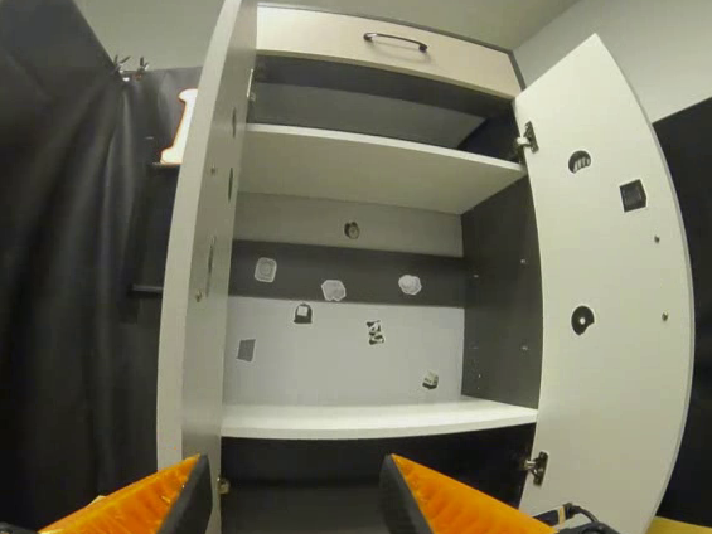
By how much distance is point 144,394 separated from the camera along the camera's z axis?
759mm

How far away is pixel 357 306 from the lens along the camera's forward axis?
0.772 metres

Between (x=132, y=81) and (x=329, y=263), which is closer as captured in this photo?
(x=329, y=263)

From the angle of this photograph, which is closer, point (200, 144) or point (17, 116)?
point (200, 144)

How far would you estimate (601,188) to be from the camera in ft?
1.477

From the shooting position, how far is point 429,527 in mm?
91

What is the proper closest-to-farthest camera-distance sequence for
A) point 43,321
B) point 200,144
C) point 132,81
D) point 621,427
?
point 200,144 < point 621,427 < point 43,321 < point 132,81

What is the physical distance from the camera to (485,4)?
1.680 metres

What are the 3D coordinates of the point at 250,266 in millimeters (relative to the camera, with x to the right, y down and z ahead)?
(-196, -2, 729)

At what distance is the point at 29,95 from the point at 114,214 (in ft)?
1.341

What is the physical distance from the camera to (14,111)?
0.480m

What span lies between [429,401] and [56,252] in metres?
0.872

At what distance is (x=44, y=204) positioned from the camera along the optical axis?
63.6cm

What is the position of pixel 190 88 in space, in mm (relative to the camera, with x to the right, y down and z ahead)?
(-456, -597, 991)

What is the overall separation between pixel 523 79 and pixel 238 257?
2.205ft

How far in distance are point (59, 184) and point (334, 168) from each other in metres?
0.610

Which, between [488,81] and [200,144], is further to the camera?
[488,81]

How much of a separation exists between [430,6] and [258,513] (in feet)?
8.209

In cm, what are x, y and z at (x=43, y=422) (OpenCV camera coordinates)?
(-60.4, 35.0, 55.8)

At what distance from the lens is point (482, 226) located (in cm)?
78.5

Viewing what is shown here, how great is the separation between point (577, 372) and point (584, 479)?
0.162 m

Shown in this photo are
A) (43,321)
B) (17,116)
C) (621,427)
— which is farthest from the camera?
(43,321)

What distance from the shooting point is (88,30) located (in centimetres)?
68.5
